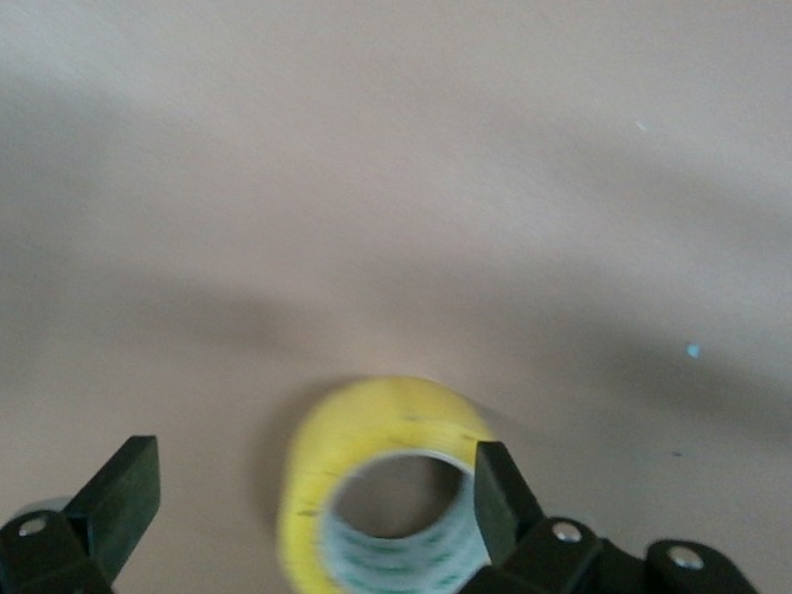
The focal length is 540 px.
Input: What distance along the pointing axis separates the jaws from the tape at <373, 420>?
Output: Along where the gripper points, the separation between its tips and the tape at <373, 420> is 7 cm.
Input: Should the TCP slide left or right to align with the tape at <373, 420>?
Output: Relative to the end effector, the tape at <373, 420> falls on the right.
